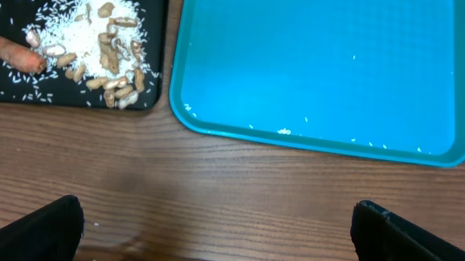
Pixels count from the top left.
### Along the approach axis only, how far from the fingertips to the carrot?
228 mm

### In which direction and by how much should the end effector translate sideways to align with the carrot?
Left 211 mm

